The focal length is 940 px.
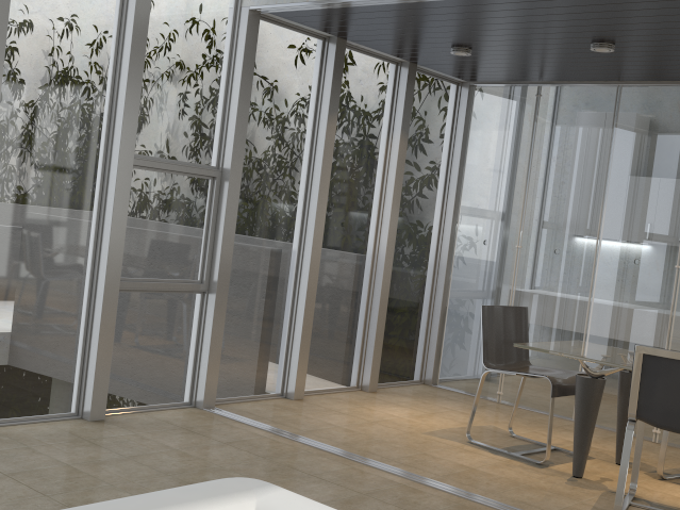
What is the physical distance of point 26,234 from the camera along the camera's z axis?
525 cm

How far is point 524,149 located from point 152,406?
3.80 metres

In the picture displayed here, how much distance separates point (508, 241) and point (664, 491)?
2803 mm

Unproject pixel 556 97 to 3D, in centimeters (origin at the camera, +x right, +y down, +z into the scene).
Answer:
(176, -129, 779)

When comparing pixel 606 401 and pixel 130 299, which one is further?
pixel 606 401

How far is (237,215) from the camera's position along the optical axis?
6.51 metres

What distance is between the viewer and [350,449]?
18.8 ft

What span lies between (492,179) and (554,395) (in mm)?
2677

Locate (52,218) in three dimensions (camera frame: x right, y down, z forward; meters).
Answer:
(-1.65, -0.21, 5.37)

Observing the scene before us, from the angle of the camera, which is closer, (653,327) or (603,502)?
(603,502)

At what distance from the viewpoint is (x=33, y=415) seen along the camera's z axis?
543 centimetres

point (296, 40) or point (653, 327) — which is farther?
point (653, 327)

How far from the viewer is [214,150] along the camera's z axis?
6.27 metres

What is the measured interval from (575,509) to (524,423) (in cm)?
220

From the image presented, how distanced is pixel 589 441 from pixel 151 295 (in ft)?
9.34

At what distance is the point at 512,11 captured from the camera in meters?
5.51

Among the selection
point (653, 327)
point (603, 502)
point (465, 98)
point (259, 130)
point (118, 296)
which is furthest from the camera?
point (465, 98)

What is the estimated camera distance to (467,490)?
5.18 meters

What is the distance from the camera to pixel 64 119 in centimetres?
535

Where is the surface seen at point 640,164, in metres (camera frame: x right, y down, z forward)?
(2.30, -0.70, 7.35)

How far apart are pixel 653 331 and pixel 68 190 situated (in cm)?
442

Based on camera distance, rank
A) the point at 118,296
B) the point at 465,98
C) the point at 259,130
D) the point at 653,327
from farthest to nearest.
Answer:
the point at 465,98, the point at 653,327, the point at 259,130, the point at 118,296

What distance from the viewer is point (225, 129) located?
6.28 meters
